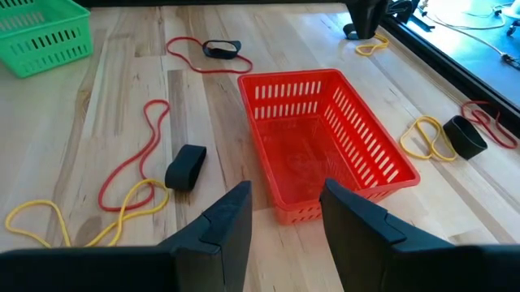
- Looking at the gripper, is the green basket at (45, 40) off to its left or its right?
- Pretty sure it's left.
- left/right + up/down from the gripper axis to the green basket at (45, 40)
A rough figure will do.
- It's 27 cm to the left and 7 cm up.
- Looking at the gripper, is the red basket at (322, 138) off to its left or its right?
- Pretty sure it's right.
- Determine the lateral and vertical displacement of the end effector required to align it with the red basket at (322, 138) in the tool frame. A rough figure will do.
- To center the red basket at (322, 138) on the tool axis, the gripper moves 5 cm to the right and 4 cm down.
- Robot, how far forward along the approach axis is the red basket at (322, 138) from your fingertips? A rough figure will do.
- I'd say 18 cm.
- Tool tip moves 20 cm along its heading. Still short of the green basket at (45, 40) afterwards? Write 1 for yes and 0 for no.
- 1
